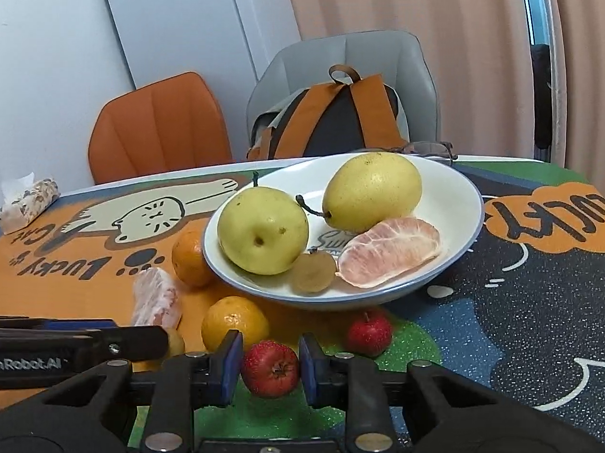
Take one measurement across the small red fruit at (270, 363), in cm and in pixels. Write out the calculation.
Real size ≈ 2.1 cm
Opposite edges: (270, 340), (270, 398)
Size in the image = 398 − 340 = 58 px
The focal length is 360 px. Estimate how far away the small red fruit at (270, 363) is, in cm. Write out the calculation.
Depth = focal length × real size / size in the image = 360 × 2.1 / 58 = 13.0 cm
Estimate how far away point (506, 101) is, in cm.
108.8
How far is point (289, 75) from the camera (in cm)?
80.2
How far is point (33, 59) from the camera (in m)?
0.799
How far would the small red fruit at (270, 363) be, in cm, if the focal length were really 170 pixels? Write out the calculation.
Depth = focal length × real size / size in the image = 170 × 2.1 / 58 = 6.2 cm
